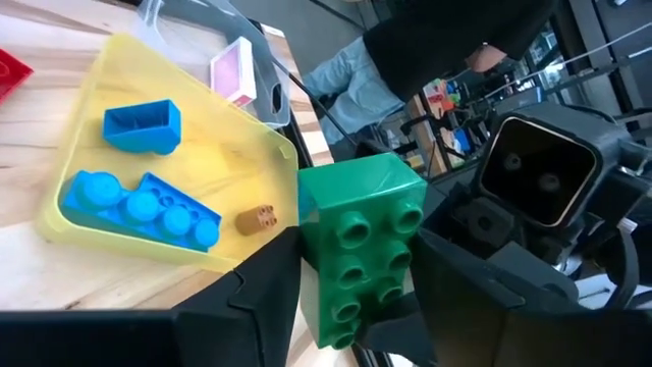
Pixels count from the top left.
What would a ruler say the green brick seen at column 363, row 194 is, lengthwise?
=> 5.2 centimeters
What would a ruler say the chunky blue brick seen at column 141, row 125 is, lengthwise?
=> 6.9 centimeters
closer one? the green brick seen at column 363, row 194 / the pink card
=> the green brick
